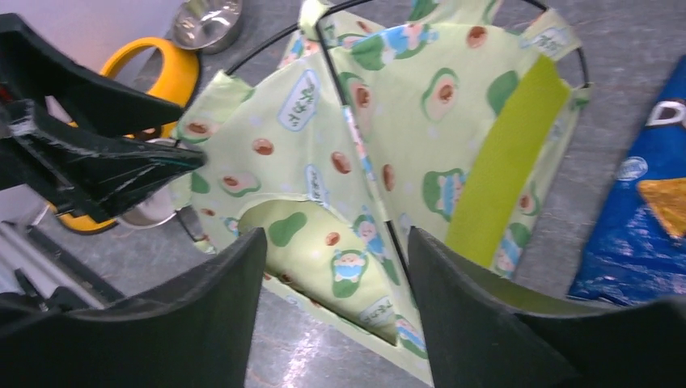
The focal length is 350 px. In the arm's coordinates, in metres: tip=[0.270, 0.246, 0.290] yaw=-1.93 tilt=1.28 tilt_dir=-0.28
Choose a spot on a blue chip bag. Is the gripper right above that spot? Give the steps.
Blue chip bag: at (632, 271)
Where the gripper would land: (406, 297)
Gap right in the picture ≈ 0.215 m
Gap up in the picture ≈ 0.012 m
Picture right, in the arm's axes = (cos(yaw), sin(yaw)) = (cos(-1.93), sin(-1.93)) = (-0.352, -0.936)
Picture up, in the arm's axes = (-sin(yaw), cos(yaw)) = (0.936, -0.352)
Move = gap right · picture right + gap up · picture up = 0.215 · (-0.352, -0.936) + 0.012 · (0.936, -0.352) = (-0.064, -0.205) m
New position = tip + move = (0.270, 0.246) + (-0.064, -0.205) = (0.206, 0.041) m
Distance to move = √((-0.064)² + (-0.205)²) = 0.215 m
Lined up (within 0.02 m)? 0.215 ≥ 0.02, so no
